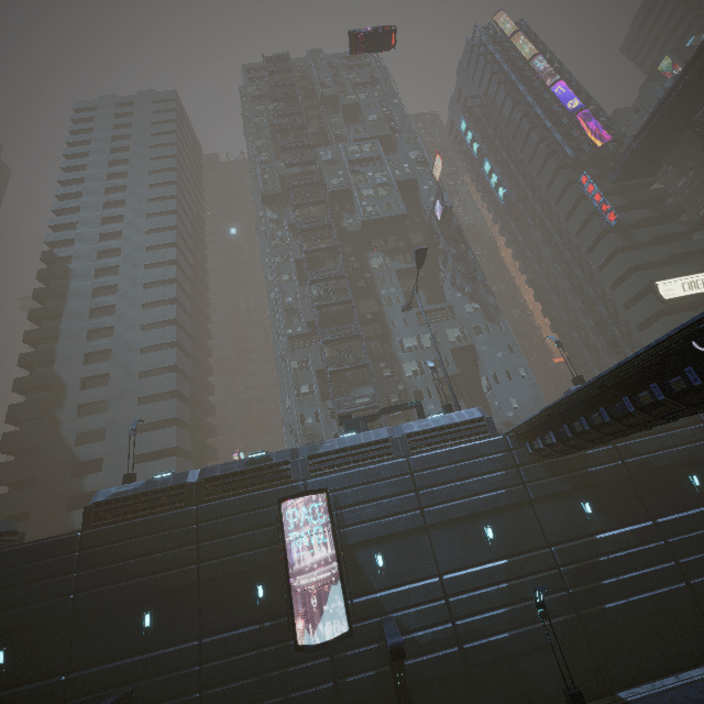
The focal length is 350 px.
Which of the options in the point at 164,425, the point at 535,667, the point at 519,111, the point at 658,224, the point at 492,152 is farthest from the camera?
the point at 492,152

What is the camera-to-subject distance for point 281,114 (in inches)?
2126

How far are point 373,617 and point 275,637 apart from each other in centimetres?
473

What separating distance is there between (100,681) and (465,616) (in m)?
17.2

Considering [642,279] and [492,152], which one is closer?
[642,279]

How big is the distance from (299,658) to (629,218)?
5604cm

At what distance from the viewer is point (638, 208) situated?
4691 cm

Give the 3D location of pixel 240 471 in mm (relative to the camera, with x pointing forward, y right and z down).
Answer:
(20406, -6473, 6919)

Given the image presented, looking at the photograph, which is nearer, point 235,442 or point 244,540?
point 244,540

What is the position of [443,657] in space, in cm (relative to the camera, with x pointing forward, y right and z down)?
(1636, 427, 1419)

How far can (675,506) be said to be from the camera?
1934 cm

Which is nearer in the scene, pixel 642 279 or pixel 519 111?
pixel 642 279

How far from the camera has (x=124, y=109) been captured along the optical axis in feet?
193

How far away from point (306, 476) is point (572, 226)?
4950cm

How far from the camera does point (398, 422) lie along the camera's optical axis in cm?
3572

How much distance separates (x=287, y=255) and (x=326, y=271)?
7.23m

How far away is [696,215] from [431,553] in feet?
215

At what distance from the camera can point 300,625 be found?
16.9m

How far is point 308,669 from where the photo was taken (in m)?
16.2

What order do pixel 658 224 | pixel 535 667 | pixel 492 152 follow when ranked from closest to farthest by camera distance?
pixel 535 667 → pixel 658 224 → pixel 492 152

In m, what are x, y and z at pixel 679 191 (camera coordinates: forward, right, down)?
(53.75, 49.97, -24.44)

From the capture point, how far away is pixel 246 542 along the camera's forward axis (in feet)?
60.4

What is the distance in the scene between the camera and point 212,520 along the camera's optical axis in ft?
62.2
